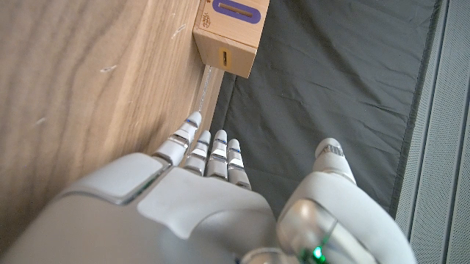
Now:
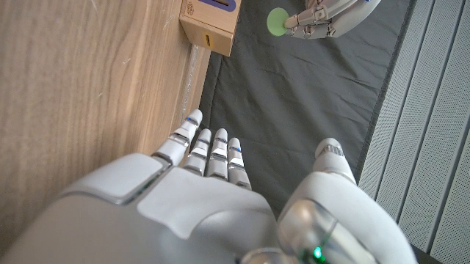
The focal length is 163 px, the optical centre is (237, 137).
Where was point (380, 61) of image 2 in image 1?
[404, 86]
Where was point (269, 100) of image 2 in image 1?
[284, 128]
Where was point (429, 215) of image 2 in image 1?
out of view
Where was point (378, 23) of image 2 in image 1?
[398, 49]
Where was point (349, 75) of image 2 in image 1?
[372, 101]
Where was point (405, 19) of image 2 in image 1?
[426, 44]
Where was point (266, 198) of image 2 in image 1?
hidden
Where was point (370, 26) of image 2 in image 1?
[389, 52]
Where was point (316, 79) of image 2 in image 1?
[335, 105]
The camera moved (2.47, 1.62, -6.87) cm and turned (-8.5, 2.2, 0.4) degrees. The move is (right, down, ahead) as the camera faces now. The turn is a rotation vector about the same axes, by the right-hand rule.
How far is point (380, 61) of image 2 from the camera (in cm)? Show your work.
In image 1: (404, 86)
Lens distortion: small, but non-square pixels can throw off triangulation
Depth by eye: about 76.1 cm
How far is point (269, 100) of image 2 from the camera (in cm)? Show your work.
In image 1: (284, 128)
Lens distortion: small
Without the rotation = (284, 128) rotated by (8.5, -2.2, -0.4) degrees = (278, 103)
Disparity in x = 278 - 269 = 9 px, too small to triangulate
Depth by eye: about 72.1 cm
